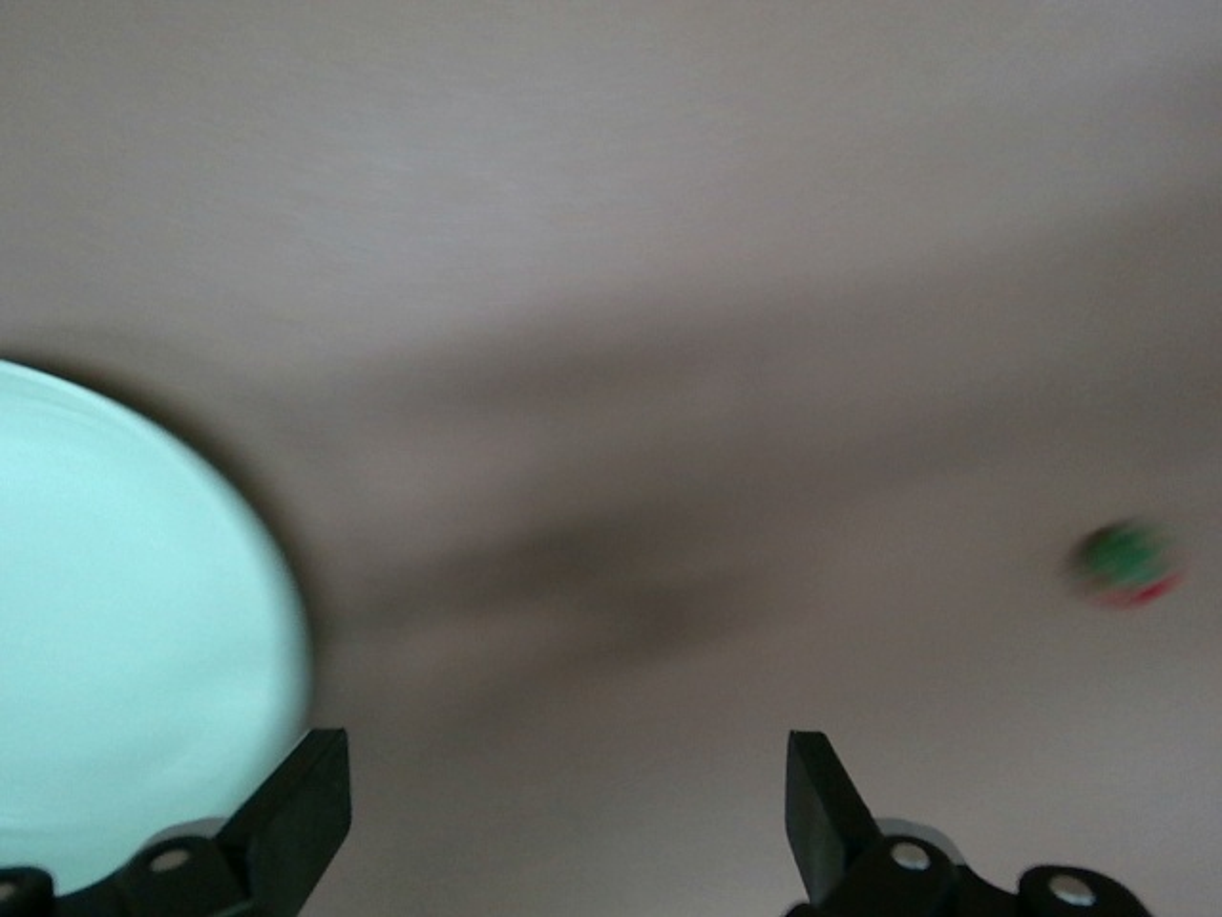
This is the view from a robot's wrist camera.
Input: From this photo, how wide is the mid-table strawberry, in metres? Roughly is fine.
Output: ~0.05 metres
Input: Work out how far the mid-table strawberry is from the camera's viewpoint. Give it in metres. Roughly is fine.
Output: ~0.32 metres
